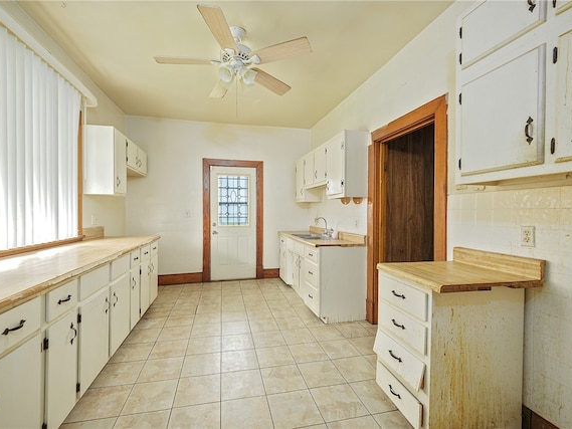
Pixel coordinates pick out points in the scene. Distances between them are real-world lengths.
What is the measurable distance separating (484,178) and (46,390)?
2.50 metres

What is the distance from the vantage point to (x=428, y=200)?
2977 mm

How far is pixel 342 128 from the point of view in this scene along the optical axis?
142 inches

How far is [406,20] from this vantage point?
2015 millimetres

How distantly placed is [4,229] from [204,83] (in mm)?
2298

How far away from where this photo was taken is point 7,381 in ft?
3.18

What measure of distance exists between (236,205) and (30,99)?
294cm

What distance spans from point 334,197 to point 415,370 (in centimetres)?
208

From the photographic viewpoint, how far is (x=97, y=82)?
2.96 metres

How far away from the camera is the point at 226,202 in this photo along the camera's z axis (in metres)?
4.47

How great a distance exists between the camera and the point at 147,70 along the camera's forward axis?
269 cm

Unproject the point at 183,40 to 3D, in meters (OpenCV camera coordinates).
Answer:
(-0.91, -1.54, 2.20)

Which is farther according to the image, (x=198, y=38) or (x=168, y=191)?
(x=168, y=191)

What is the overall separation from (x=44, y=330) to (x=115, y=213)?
276 cm

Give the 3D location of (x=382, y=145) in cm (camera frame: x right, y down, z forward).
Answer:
(105, -76, 281)

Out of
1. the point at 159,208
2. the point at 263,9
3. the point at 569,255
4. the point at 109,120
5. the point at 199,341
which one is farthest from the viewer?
the point at 159,208

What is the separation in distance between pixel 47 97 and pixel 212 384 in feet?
8.88

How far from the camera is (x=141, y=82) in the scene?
116 inches

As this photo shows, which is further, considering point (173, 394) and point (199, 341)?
point (199, 341)

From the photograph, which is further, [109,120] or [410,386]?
[109,120]

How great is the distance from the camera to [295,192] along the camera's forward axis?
474 cm

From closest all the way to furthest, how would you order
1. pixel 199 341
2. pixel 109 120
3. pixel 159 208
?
1. pixel 199 341
2. pixel 109 120
3. pixel 159 208

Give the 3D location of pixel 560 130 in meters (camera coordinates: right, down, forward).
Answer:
(1.12, -0.35, 1.08)
